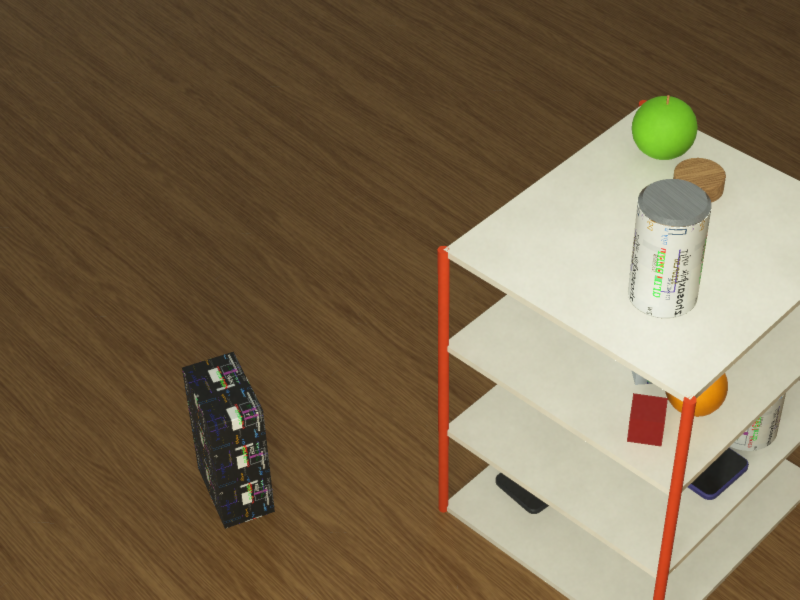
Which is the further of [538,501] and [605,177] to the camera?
[538,501]

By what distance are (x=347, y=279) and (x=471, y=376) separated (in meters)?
0.244

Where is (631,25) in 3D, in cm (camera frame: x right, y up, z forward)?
(37.3, 44.2, 256.1)

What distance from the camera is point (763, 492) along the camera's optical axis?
6.063 ft

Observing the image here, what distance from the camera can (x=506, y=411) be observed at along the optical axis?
1769 mm

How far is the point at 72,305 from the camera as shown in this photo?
2.110 m

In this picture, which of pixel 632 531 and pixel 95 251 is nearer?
pixel 632 531

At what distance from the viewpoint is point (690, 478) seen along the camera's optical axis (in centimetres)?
152.4

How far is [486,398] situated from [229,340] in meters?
0.423

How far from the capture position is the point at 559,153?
232.5 cm

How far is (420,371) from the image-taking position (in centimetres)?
201.0

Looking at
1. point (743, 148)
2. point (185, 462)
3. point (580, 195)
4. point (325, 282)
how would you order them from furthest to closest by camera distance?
point (743, 148)
point (325, 282)
point (185, 462)
point (580, 195)

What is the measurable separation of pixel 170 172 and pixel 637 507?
3.138 ft

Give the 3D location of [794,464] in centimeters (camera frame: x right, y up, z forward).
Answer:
(46.9, -19.5, 188.8)

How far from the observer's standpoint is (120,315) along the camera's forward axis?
209.4cm

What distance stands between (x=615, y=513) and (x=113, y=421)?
0.654 metres

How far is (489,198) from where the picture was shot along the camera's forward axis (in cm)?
225.4
